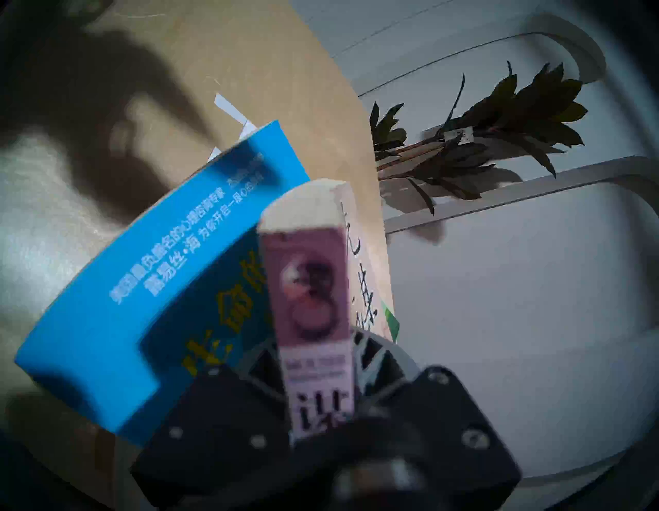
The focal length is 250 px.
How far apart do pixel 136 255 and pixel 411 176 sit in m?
1.35

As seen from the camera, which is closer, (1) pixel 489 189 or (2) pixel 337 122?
(2) pixel 337 122

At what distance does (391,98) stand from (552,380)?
6.728ft

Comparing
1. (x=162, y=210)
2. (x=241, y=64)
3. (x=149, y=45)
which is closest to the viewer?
(x=162, y=210)

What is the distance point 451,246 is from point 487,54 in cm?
147.9

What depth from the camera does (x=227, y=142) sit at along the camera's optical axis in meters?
0.20

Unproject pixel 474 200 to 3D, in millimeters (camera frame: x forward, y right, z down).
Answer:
(1219, 758, -279)

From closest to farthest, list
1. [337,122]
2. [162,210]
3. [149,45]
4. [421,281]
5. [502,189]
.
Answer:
[162,210], [149,45], [337,122], [502,189], [421,281]

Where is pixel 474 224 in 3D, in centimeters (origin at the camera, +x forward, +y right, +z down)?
(131.0, 81.1, -16.6)

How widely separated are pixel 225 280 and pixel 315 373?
60mm

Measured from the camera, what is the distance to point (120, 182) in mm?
122

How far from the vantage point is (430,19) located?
5.333 ft

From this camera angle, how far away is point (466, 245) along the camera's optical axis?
130.9 cm

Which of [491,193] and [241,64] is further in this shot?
[491,193]

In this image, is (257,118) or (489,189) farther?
(489,189)

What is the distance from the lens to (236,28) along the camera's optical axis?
23.1 cm

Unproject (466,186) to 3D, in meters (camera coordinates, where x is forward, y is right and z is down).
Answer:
(1.093, 0.643, -0.315)

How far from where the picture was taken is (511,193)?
114.1cm

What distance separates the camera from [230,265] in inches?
4.20

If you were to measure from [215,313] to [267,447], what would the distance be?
0.189 ft

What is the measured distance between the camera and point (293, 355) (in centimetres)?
6.1

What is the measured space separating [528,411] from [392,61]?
2335mm

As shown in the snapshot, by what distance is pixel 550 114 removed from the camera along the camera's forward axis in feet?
2.57
